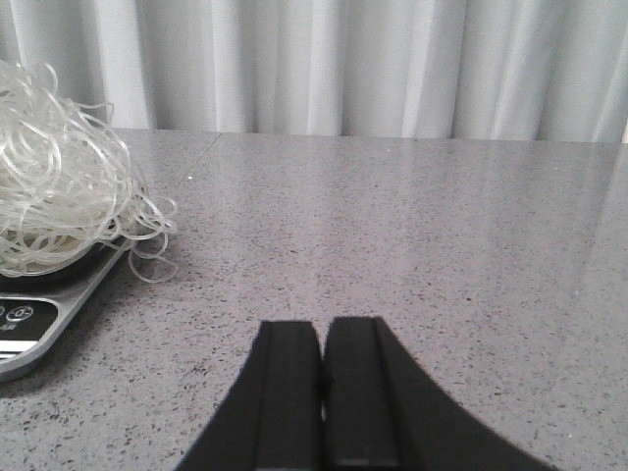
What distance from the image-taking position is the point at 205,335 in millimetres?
269

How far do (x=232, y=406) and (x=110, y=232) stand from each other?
251mm

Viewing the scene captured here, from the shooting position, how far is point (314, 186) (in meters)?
0.495

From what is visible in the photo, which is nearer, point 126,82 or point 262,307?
point 262,307

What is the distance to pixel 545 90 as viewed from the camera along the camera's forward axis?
27.03 inches

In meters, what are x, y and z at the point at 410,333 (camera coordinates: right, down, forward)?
(0.057, 0.062, 0.275)

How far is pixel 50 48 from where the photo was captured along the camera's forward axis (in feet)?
2.174

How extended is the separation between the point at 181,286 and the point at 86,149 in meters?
0.102

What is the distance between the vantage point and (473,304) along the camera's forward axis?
30.4 cm

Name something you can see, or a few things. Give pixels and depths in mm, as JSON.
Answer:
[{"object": "scale", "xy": [39, 329], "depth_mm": 238}]

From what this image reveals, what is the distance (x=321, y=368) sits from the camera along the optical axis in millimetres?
93

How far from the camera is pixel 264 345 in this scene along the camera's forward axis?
97 millimetres

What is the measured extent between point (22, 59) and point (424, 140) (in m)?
0.561

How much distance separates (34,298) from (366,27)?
22.02 inches

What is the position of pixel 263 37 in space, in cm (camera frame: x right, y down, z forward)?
(-6.7, -26.2, 68.2)

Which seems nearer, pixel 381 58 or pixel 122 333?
pixel 122 333

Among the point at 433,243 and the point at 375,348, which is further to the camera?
the point at 433,243

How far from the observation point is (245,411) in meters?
0.077
